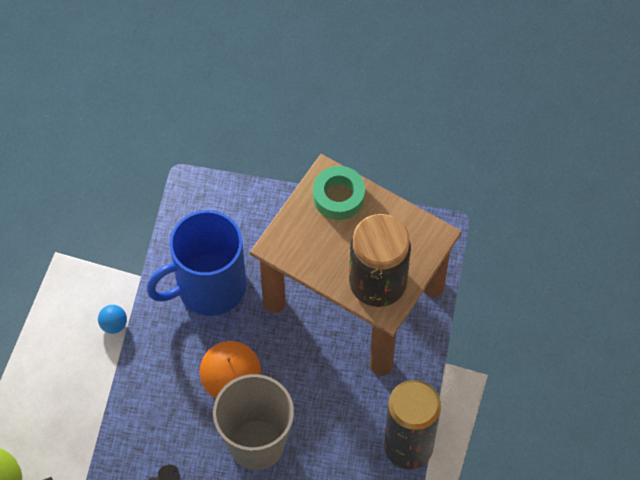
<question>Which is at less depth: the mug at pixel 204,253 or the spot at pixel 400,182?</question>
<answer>the mug at pixel 204,253</answer>
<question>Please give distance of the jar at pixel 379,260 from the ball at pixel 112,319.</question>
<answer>~1.2 ft</answer>
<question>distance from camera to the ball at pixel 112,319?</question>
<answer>~5.8 ft</answer>
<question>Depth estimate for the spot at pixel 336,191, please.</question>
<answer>~5.6 ft</answer>
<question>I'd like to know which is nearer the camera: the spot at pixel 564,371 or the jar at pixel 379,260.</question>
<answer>the jar at pixel 379,260</answer>
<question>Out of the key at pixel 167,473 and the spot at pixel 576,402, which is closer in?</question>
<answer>the key at pixel 167,473</answer>
